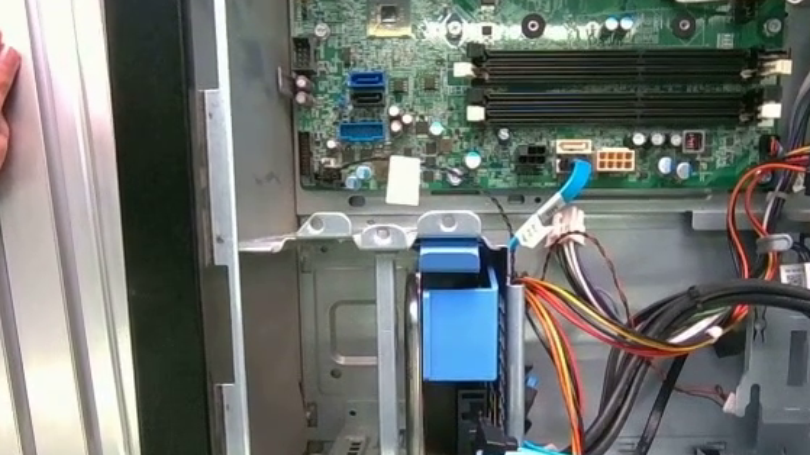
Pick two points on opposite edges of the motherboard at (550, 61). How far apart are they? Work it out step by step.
Real span ≈ 24.4 cm
Endpoints: (291, 61), (786, 61)
Apparent span = 786 − 291 = 495 px
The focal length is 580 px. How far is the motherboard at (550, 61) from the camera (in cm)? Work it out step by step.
Depth = focal length × real span / apparent span = 580 × 24.4 / 495 = 28.6 cm
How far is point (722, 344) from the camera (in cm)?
31.7
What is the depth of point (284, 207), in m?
0.284
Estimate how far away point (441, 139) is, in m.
0.296
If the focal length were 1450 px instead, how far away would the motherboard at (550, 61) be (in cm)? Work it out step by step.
Depth = focal length × real span / apparent span = 1450 × 24.4 / 495 = 71.5 cm
